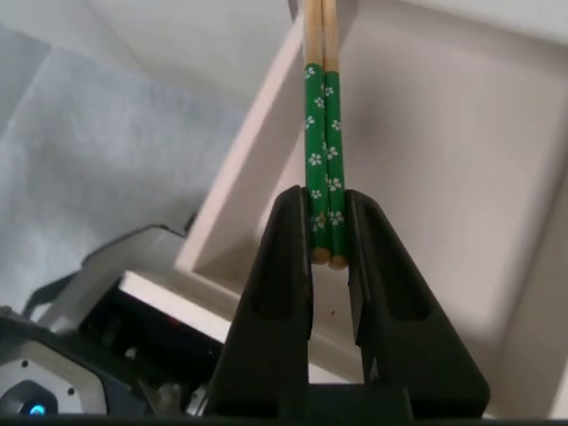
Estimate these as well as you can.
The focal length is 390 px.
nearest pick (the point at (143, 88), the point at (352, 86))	point at (352, 86)
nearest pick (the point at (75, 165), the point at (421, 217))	point at (421, 217)
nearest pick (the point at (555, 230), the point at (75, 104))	point at (555, 230)
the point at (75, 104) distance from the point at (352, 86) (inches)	33
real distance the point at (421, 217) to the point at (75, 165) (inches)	36
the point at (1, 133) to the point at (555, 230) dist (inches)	50
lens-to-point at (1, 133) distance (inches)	43
